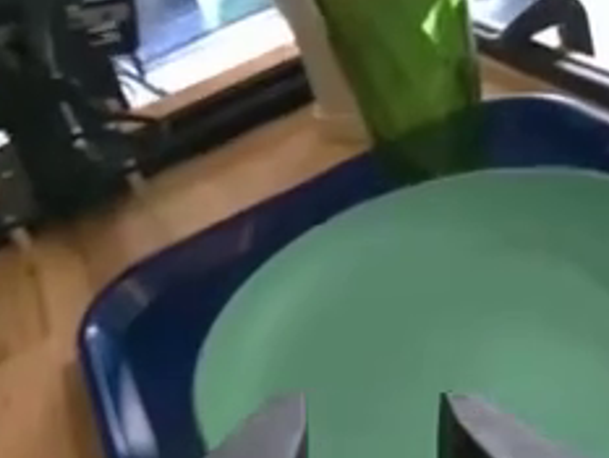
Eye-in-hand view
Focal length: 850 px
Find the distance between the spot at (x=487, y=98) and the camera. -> Roughly 659 millimeters.
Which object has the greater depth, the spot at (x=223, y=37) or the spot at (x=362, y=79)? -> The spot at (x=223, y=37).
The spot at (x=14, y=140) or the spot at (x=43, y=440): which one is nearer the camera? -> The spot at (x=43, y=440).
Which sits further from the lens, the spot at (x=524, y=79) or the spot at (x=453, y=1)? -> The spot at (x=524, y=79).
